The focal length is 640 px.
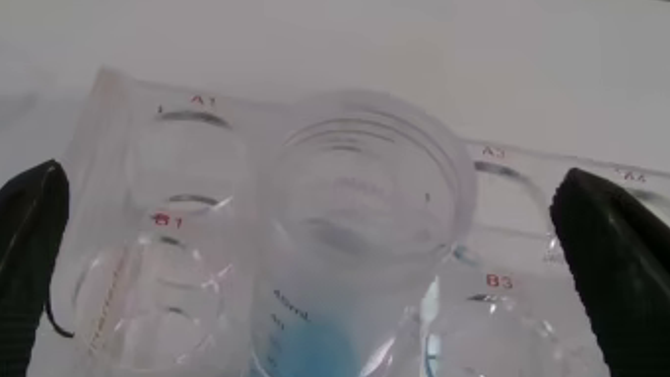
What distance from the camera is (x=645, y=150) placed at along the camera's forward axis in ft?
0.87

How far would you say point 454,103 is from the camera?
263 millimetres

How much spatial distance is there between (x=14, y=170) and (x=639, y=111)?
0.24 meters

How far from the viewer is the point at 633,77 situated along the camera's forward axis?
28.6 cm

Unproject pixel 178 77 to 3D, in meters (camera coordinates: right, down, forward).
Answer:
(-0.062, -0.044, 0.248)

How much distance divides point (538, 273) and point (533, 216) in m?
0.03

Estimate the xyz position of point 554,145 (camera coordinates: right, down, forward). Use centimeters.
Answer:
(8.3, -1.7, 25.9)

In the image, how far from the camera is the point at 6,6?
0.827 feet

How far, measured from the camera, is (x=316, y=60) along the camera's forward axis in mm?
264

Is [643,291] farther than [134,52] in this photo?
No

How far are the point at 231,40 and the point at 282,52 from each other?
0.86 inches

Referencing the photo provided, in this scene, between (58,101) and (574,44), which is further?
(574,44)

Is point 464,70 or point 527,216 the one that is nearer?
point 527,216

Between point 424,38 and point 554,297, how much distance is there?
12.3 centimetres

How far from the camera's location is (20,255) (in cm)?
9.1

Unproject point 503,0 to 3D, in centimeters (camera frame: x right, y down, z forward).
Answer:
(7.4, -8.4, 30.1)

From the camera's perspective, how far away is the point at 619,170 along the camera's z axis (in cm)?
25.5

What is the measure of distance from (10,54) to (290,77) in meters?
0.11

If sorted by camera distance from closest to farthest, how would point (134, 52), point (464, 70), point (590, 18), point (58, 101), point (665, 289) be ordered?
point (665, 289) → point (58, 101) → point (134, 52) → point (464, 70) → point (590, 18)

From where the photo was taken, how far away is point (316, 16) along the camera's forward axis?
0.28m

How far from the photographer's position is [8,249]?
8.7 centimetres

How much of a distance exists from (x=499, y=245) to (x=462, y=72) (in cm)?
8.4

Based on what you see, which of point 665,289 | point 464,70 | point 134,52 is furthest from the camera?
point 464,70
